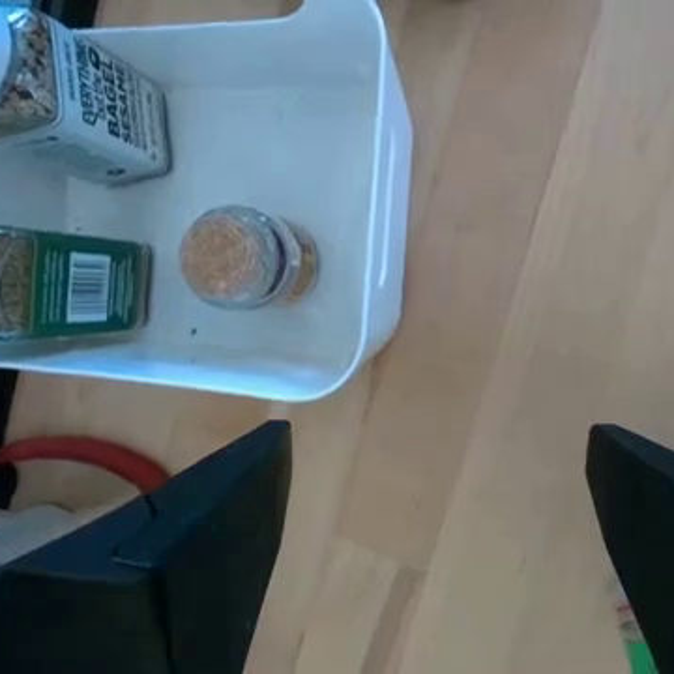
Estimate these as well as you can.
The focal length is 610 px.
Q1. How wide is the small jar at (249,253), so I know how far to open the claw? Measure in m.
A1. roughly 0.038 m

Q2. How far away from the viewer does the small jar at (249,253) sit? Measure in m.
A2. Somewhere near 0.223 m.

